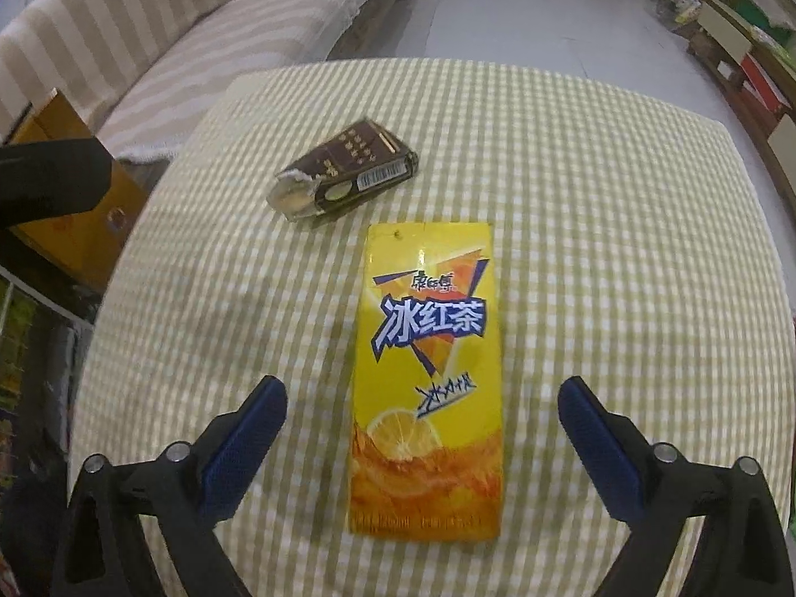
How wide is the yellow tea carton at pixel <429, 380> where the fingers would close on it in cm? 5.4 cm
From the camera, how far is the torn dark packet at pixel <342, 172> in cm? 18.4 cm
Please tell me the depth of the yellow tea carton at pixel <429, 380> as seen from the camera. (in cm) 11.9 cm
